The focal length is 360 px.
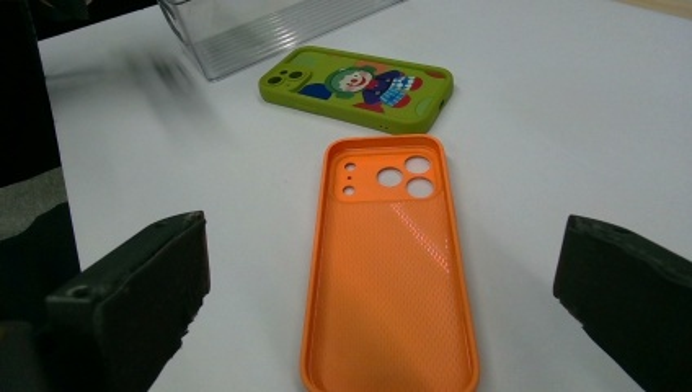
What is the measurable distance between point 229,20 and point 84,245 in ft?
0.821

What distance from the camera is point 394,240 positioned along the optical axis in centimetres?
19.4

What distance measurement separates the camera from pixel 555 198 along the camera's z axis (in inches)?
7.95

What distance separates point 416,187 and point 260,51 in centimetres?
23.2

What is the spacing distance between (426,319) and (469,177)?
3.83 inches

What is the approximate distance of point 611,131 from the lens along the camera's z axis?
231mm

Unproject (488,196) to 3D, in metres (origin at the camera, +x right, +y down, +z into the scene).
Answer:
(0.084, 0.001, 0.209)

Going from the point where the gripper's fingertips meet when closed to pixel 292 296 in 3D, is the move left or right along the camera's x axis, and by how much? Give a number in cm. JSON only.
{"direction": "left", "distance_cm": 3.6}

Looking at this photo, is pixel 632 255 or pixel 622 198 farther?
pixel 622 198

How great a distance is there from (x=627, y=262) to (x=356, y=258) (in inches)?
5.17

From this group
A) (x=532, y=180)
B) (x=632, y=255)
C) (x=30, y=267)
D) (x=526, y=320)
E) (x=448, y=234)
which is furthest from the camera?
(x=30, y=267)

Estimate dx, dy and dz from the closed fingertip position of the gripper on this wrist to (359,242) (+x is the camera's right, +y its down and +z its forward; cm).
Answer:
(-0.1, 1.9, 8.4)

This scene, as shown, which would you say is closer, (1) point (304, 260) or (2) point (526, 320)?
(2) point (526, 320)

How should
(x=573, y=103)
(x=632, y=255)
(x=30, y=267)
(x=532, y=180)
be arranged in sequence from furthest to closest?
(x=30, y=267) > (x=573, y=103) > (x=532, y=180) > (x=632, y=255)

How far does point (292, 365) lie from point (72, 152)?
0.866 feet

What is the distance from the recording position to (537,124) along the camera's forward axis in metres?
0.244

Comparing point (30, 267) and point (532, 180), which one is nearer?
point (532, 180)

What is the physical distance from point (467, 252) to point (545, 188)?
6.6cm

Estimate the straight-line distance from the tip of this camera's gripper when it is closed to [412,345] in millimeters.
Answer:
77

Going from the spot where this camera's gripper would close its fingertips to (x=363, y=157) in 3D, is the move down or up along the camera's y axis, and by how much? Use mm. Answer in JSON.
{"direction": "up", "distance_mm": 32}

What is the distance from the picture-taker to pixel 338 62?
12.18 inches

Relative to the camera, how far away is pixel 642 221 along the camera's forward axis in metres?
0.186

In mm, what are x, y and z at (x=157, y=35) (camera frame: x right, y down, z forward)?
(-226, -192, 422)

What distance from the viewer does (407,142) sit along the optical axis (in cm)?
23.7

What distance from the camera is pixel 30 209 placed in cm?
118.1

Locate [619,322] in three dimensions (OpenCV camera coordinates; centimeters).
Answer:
(5.7, 2.7, 7.4)

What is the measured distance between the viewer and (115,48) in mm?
412
